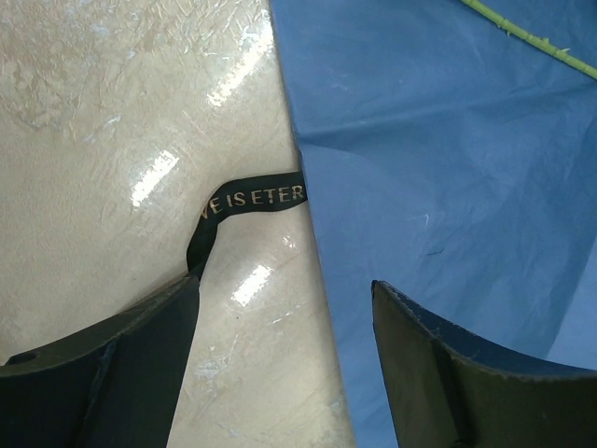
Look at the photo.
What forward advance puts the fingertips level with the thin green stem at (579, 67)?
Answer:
Looking down the gripper's axis, the fingertips are behind the thin green stem at (579, 67) by 0.171 m.
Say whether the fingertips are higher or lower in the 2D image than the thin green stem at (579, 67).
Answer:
The fingertips are lower in the 2D image.
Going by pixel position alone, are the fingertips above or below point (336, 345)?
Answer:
In the image, the fingertips are above point (336, 345).
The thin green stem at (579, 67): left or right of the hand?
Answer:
To grasp the thin green stem at (579, 67), the jaws have to slide right.
